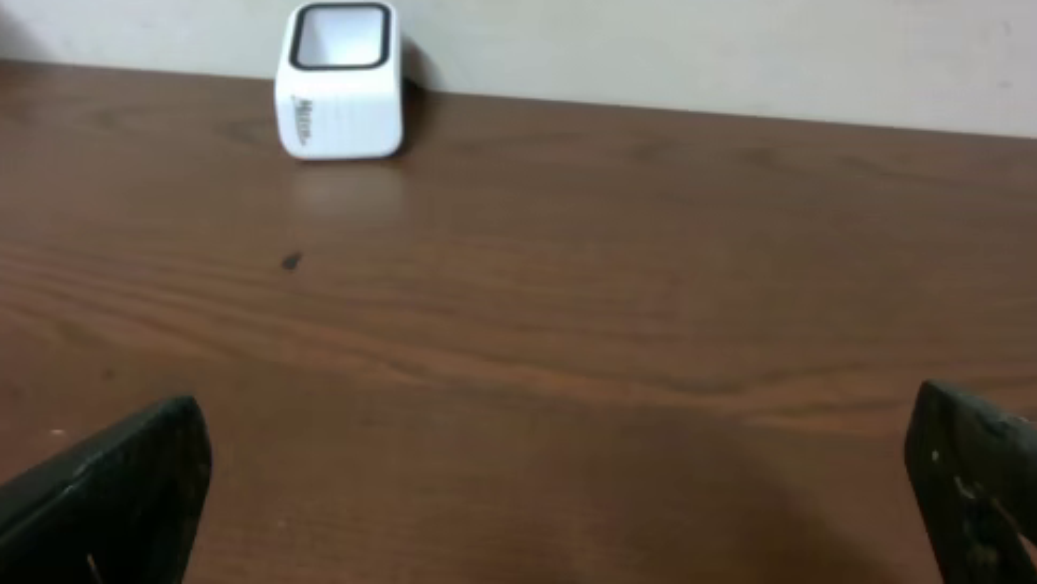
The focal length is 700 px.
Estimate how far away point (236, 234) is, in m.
0.42
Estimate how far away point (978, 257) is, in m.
0.42
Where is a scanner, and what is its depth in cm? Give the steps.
Location: (343, 82)
Edges: (274, 81), (405, 81)
Span in pixels = 405 − 274 = 131 px
Actual span ≈ 8.8 cm
Distance from the camera = focal length × actual span / span in pixels = 700 × 8.8 / 131 = 47.0 cm
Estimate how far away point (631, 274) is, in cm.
39.8
